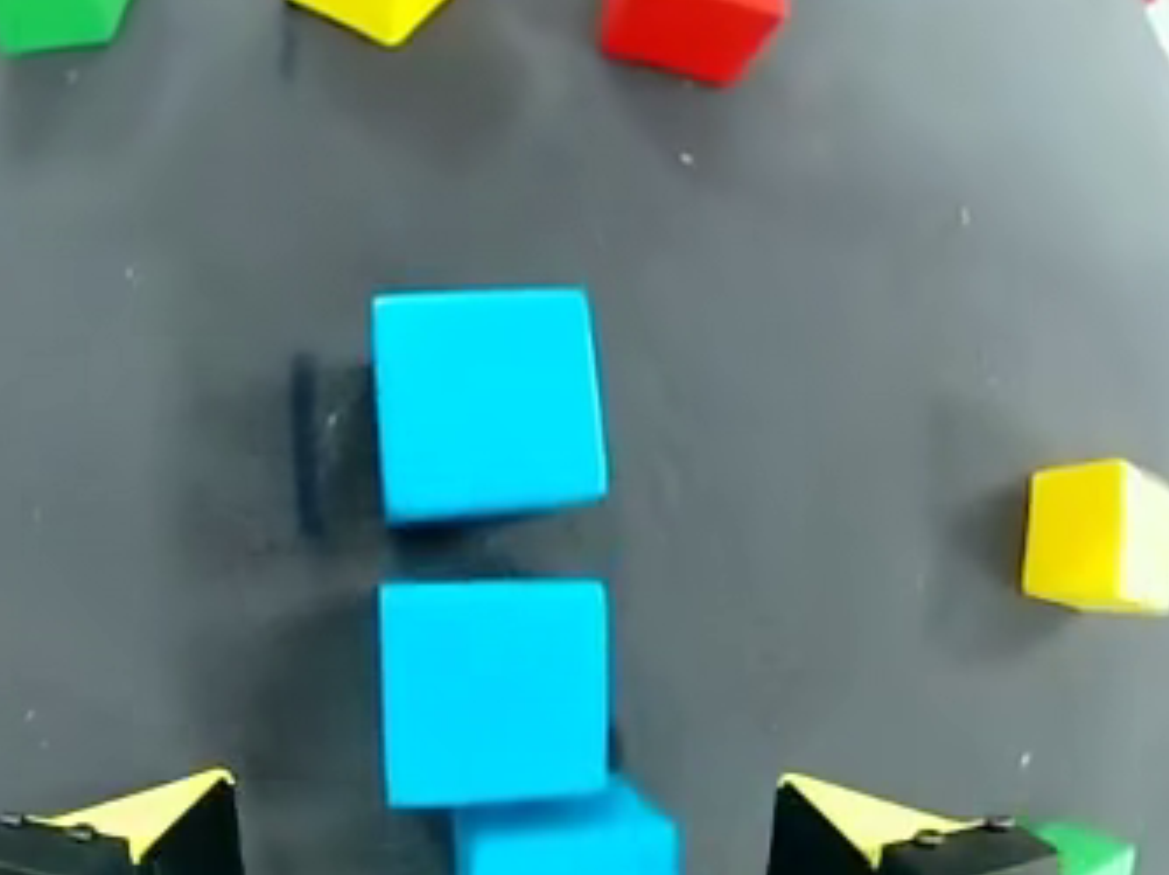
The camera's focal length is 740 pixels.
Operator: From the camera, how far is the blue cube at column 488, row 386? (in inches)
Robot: It's 3.9 inches away.
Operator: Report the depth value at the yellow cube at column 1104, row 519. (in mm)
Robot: The depth is 121 millimeters.
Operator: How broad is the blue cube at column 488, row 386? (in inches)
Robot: roughly 1.2 inches
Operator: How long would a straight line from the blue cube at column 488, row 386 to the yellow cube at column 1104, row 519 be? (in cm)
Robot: Close to 13.6 centimeters.
